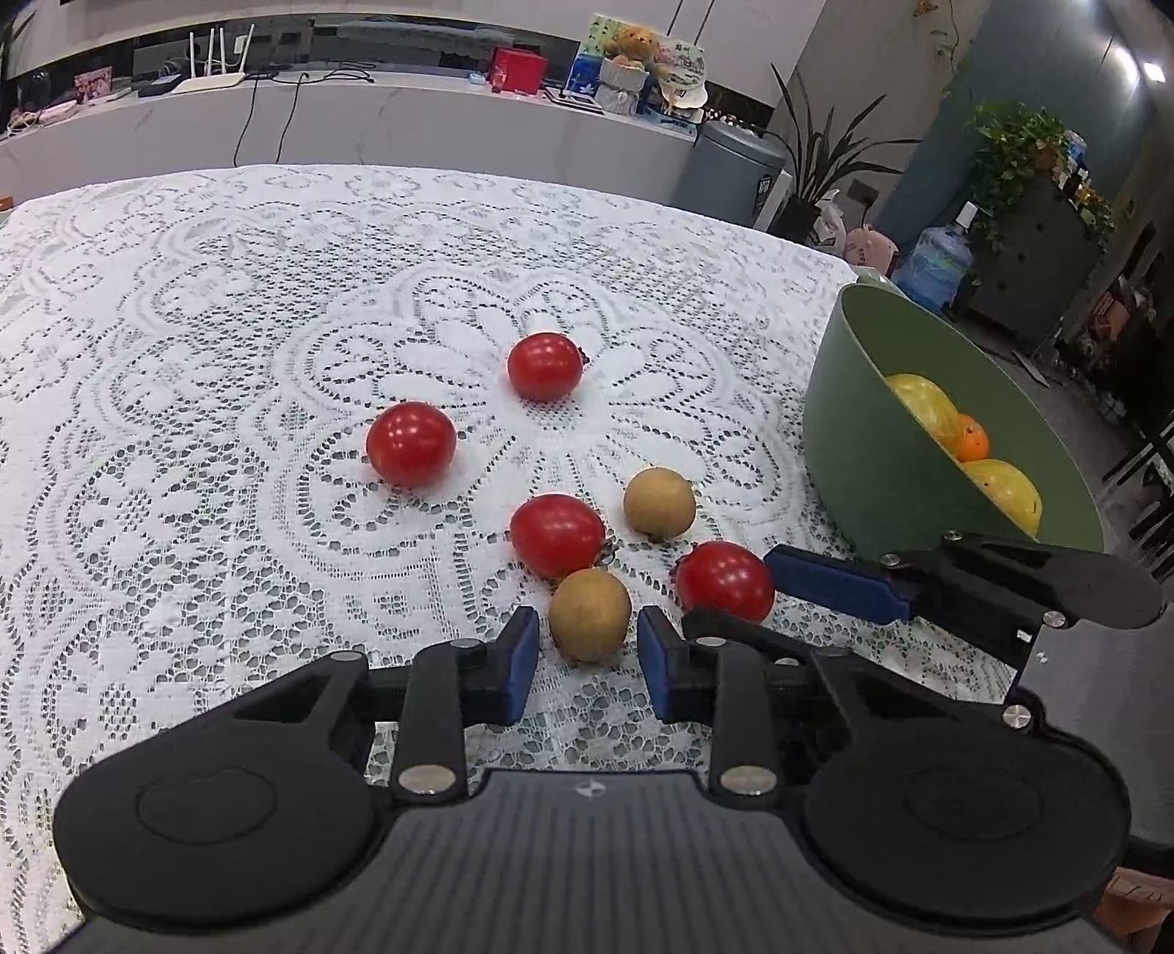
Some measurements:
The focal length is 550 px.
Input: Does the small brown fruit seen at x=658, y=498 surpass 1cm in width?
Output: yes
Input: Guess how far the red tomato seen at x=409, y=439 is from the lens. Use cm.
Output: About 17.6cm from the camera.
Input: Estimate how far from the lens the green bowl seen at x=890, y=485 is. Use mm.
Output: About 190mm from the camera.
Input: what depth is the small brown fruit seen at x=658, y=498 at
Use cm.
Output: It's roughly 19.5cm from the lens.
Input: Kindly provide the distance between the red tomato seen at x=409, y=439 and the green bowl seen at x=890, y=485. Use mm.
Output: 178mm
